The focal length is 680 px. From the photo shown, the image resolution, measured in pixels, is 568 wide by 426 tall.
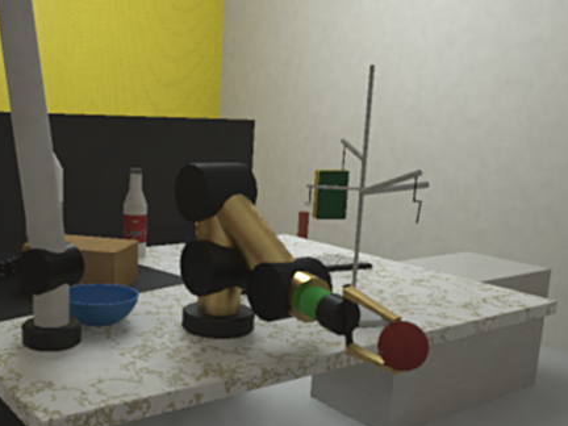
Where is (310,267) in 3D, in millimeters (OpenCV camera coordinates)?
(45, 92, 1143)

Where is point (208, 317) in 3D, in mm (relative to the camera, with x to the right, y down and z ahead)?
(-129, 179, 1150)

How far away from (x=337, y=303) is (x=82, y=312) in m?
0.440

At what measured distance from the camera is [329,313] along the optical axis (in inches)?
39.67

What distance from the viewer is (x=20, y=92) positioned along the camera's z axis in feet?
3.293

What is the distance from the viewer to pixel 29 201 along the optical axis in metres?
1.017

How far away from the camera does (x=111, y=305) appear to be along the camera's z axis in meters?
1.130

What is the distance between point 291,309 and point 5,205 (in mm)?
1086

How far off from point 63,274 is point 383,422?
57.29 inches

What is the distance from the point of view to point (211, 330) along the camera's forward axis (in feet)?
3.742

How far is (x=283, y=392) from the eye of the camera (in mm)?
2465

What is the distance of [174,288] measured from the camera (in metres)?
1.463

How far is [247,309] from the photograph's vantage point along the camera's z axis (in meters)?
1.214

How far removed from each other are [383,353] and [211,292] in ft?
1.156

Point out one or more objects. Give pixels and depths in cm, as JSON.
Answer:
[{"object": "bottle", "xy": [136, 213], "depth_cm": 172.4}, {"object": "bowl", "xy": [100, 297], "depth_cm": 125.2}, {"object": "sponge", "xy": [330, 199], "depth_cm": 135.9}]
